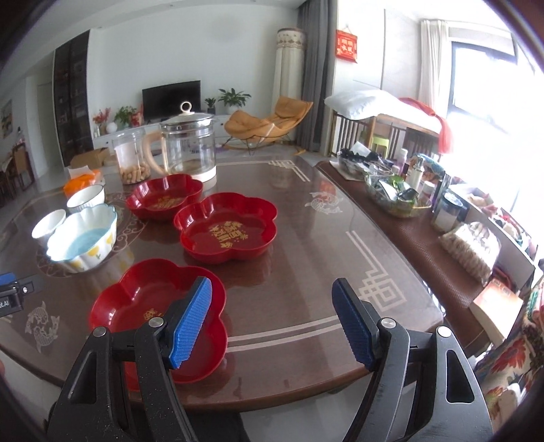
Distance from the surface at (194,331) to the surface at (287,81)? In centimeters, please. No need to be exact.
About 287 cm
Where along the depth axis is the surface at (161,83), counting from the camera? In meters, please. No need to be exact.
About 2.12 m
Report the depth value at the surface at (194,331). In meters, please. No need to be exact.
About 0.08 m
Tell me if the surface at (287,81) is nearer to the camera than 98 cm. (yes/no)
No
